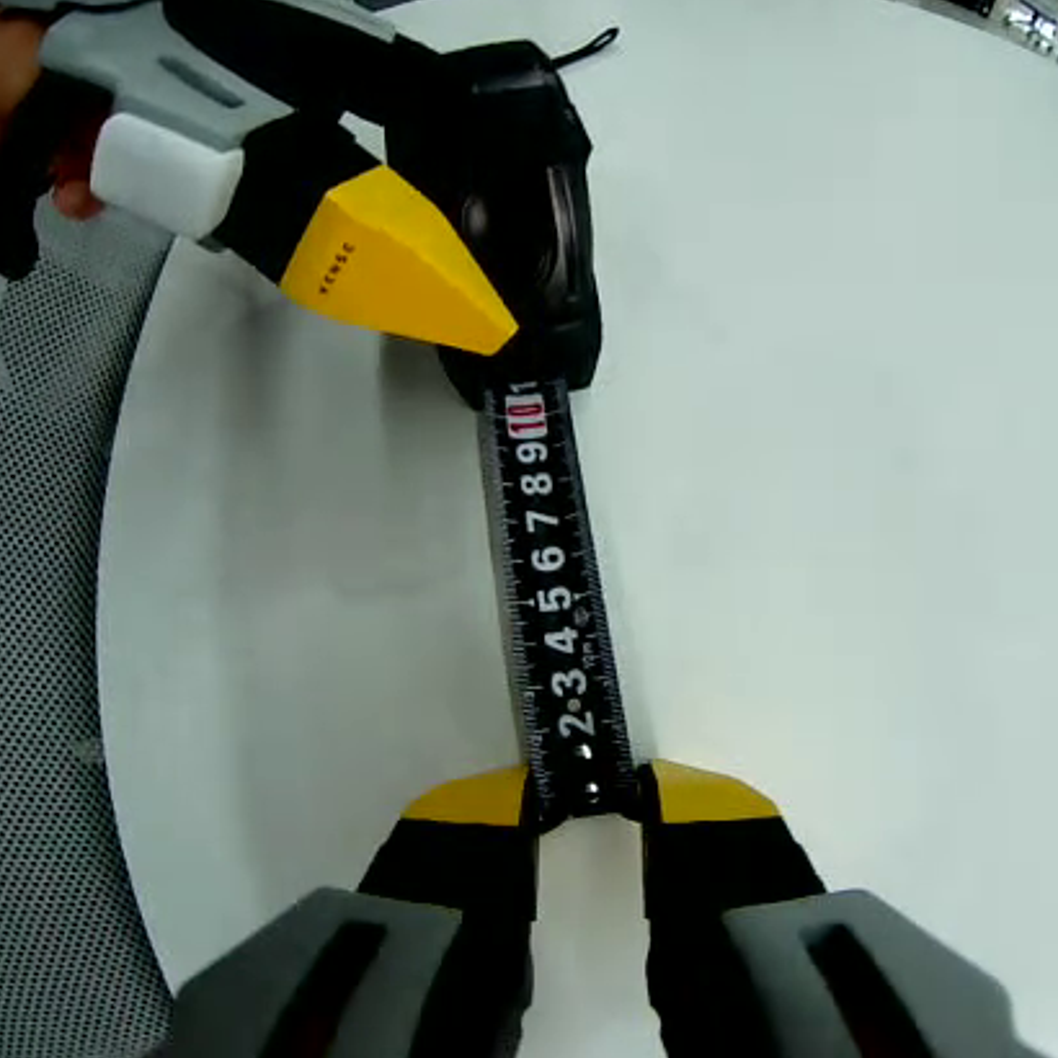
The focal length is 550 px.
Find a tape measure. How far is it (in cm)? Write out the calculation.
Position in the image: (561, 651)
Endpoints: (502, 611), (598, 594)
Apparent span = √((598 − 502)² + (611 − 594)²) = 97 px
True span ≈ 2.3 cm
Depth = focal length × true span / apparent span = 550 × 2.3 / 97 = 13.0 cm
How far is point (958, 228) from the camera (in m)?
0.18
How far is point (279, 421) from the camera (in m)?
0.16
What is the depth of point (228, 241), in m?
0.08
